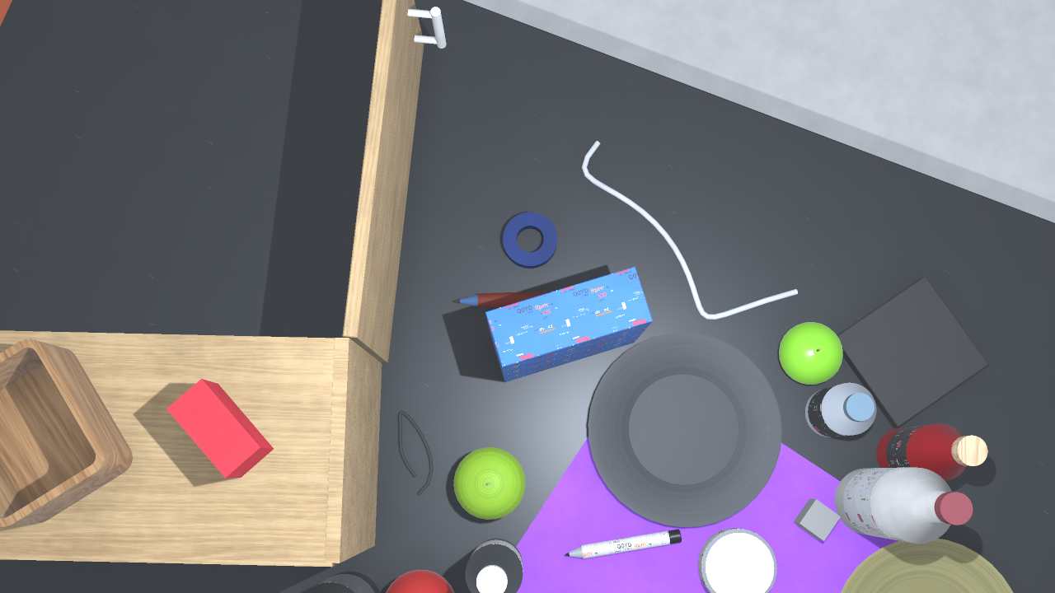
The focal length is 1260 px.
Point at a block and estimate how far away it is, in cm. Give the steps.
Position in the image: (220, 428)
Edges: (187, 390), (252, 467)
Span in the image = √((252 - 187)² + (467 - 390)²) = 101 px
Physical span ≈ 9.0 cm
Depth = focal length · physical span / span in the image = 1260 · 9.0 / 101 = 112.3 cm
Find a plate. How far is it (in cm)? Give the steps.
Position in the image: (685, 429)
Edges: (588, 429), (781, 429)
Span in the image = 781 - 588 = 193 px
Physical span ≈ 22.3 cm
Depth = focal length · physical span / span in the image = 1260 · 22.3 / 193 = 145.6 cm
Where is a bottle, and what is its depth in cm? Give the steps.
Position in the image: (900, 504)
Edges: (903, 468), (903, 540)
Span in the image = 540 - 468 = 72 px
Physical span ≈ 7.2 cm
Depth = focal length · physical span / span in the image = 1260 · 7.2 / 72 = 126.0 cm
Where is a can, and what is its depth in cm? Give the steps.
Position in the image: (737, 562)
Edges: (698, 560), (776, 560)
Span in the image = 776 - 698 = 78 px
Physical span ≈ 8.7 cm
Depth = focal length · physical span / span in the image = 1260 · 8.7 / 78 = 140.5 cm
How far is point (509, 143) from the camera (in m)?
1.51
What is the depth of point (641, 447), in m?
1.46
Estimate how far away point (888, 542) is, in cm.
144.6
